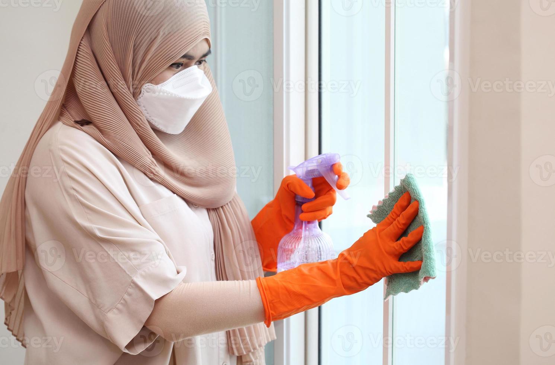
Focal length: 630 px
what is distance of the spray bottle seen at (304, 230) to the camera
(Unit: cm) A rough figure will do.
~107 cm
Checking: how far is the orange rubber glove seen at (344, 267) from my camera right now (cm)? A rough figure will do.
~93 cm
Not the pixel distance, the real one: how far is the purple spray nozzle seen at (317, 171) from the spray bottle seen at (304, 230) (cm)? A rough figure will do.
~10 cm
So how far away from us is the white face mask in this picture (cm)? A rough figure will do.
~102 cm
